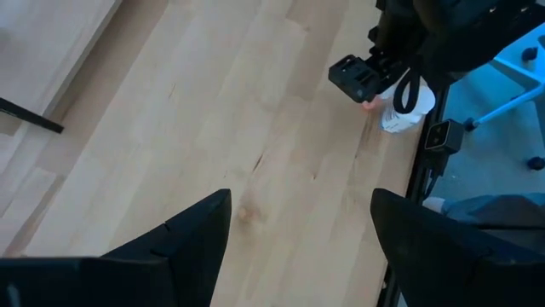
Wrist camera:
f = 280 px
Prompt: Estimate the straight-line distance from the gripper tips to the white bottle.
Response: 363 mm.

